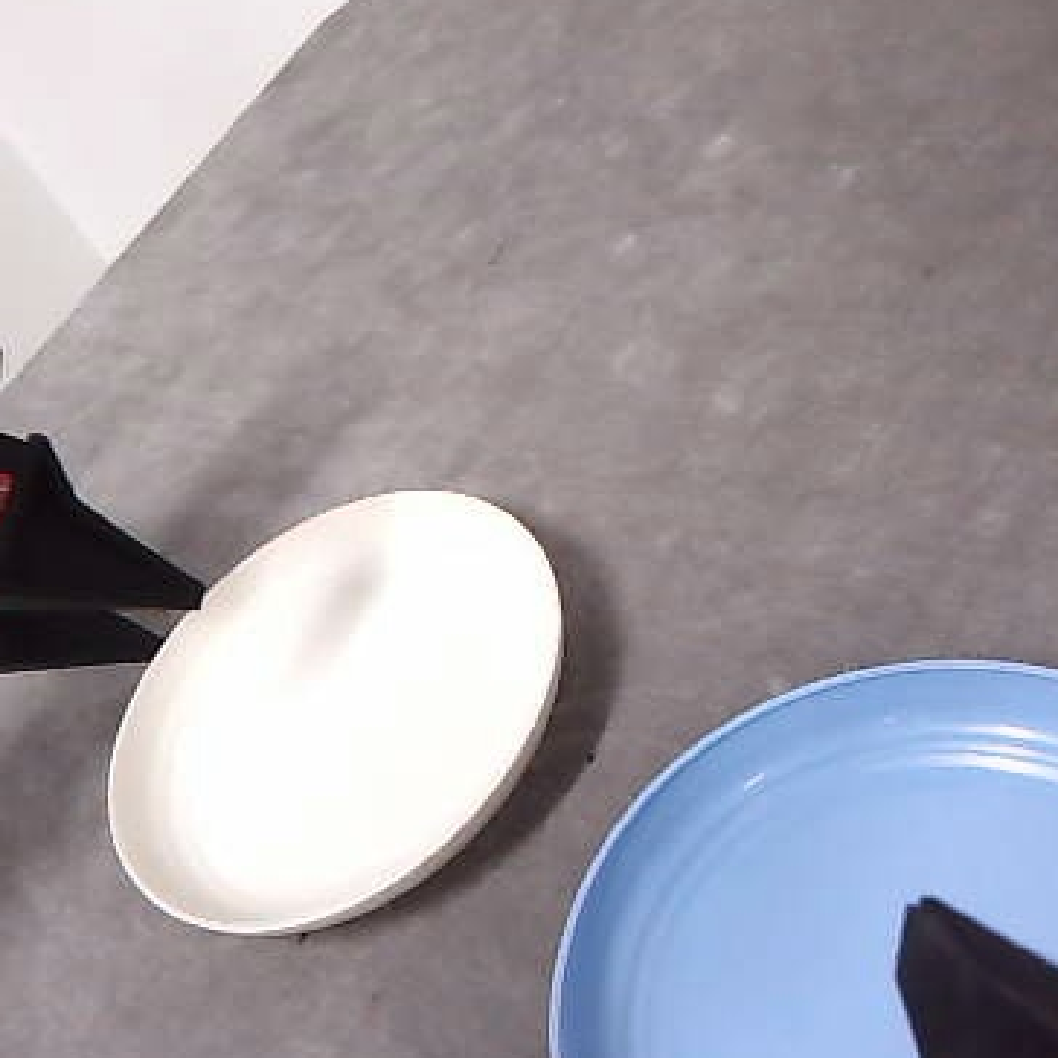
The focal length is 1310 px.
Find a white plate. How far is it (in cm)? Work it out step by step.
Pixel: (326, 728)
Endpoints: (153, 900), (523, 530)
Size in pixels = sqrt((523 - 153)^2 + (900 - 530)^2) = 523 px
Actual size: about 19.1 cm
Depth = focal length * actual size / size in pixels = 1310 * 19.1 / 523 = 47.8 cm
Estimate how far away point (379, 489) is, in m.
0.604
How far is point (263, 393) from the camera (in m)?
0.702
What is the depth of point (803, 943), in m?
0.372
